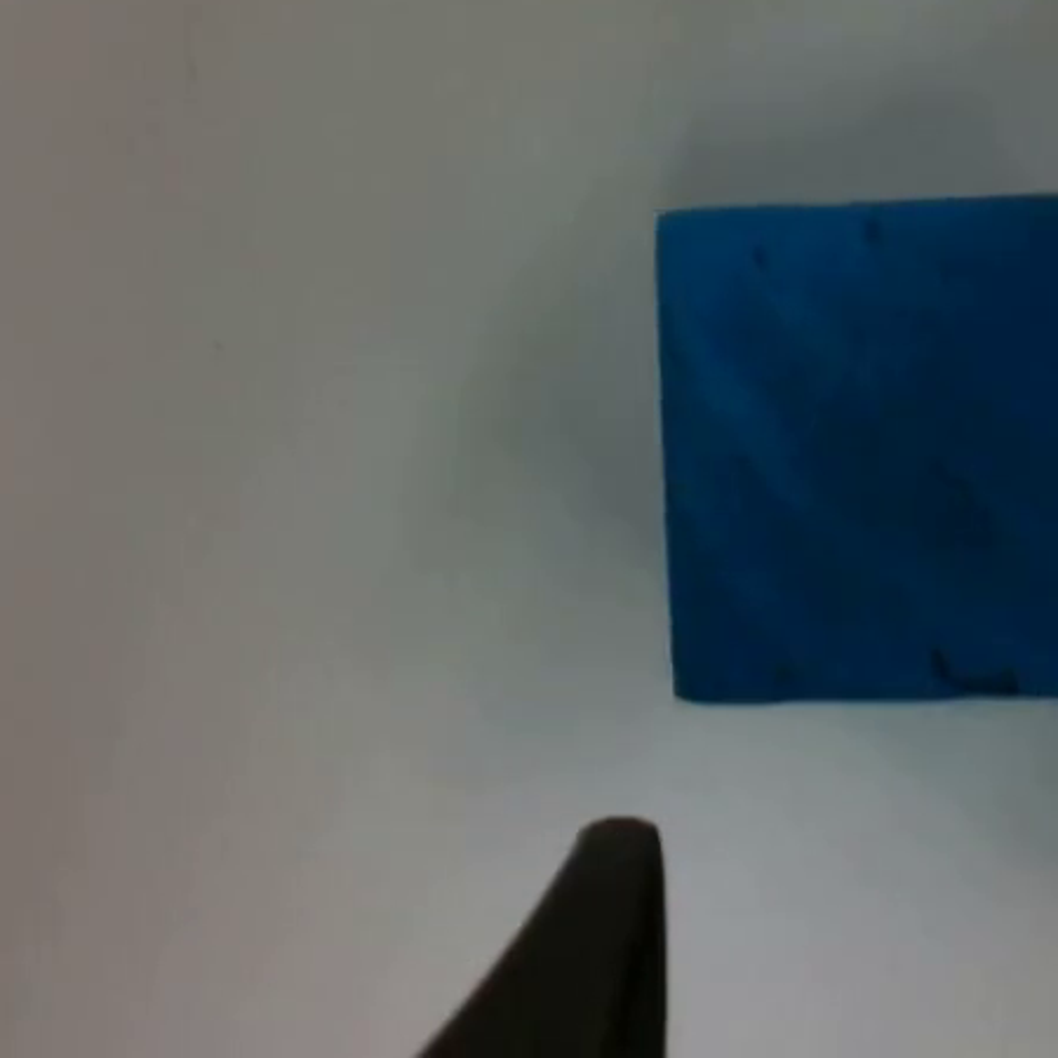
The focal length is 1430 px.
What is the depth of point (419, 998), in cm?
20.0
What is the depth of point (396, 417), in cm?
19.3
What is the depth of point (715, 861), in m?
0.198
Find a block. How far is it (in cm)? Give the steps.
Pixel: (911, 445)
Opposite edges: (908, 200), (915, 699)
Apparent span = √((915 − 908)² + (699 − 200)²) = 499 px
Physical span ≈ 5.0 cm
Distance from the camera = focal length × physical span / apparent span = 1430 × 5.0 / 499 = 14.3 cm
